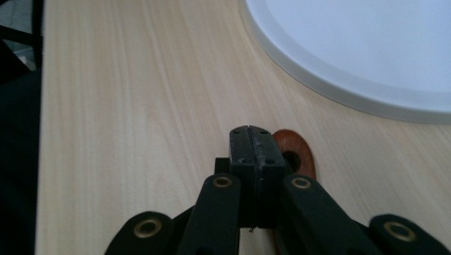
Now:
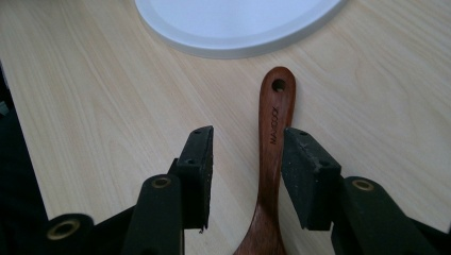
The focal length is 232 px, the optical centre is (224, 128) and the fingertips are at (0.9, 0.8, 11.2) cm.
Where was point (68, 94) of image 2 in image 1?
[117, 84]
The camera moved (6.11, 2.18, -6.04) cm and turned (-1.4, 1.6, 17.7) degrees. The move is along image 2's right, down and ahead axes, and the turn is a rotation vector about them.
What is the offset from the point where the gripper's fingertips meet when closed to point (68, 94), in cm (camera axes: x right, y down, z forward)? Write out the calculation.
Same point in image 1: (117, 84)
Lens distortion: small
Without the rotation = (117, 84) rotated by (1.4, -1.6, -17.7) degrees = (99, 114)
Shift in x = 99 - 68 = 31 px
Pixels from centre = 99 - 224 = -125 px
Depth = (focal length × move right - pixels from centre × move ahead) / shift = (232 × 6.11 - (-125) × (-6.04)) / 31 = (1417.52 - 755) / 31 = 662.52 / 31 = 21.4 cm
Right of the camera ≈ -14.5 cm
Down from the camera ≈ -3.2 cm
From the fingertips = (right, down, depth) - fingertips = (-14.5, -3.2, 21.4) - (0.9, 0.8, 11.2) = (-15.4, -4.0, 10.2) cm
Would the fingertips close on that exact spot? no
